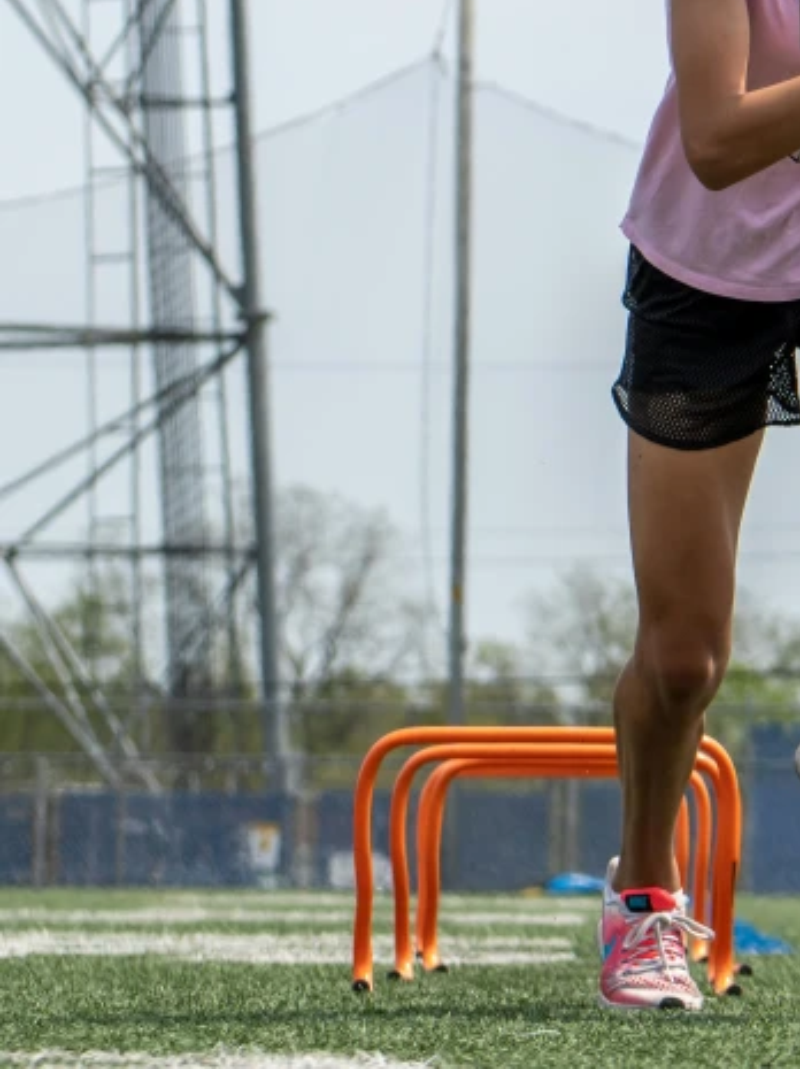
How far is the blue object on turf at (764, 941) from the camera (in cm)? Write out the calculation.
Endpoints: (734, 924), (790, 954)
Physical size ≈ 16.3 cm
Size in the image = √((790 - 734)² + (954 - 924)²) = 64 px
Focal length ≈ 5300 px
Distance from the camera = focal length · physical size / size in the image = 5300 · 16.3 / 64 = 1349.8 cm
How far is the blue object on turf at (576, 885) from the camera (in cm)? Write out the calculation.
Endpoints: (544, 884), (602, 885)
Physical size ≈ 30.8 cm
Size in the image = √((602 - 544)² + (885 - 884)²) = 58 px
Distance from the camera = focal length · physical size / size in the image = 5300 · 30.8 / 58 = 2814.5 cm
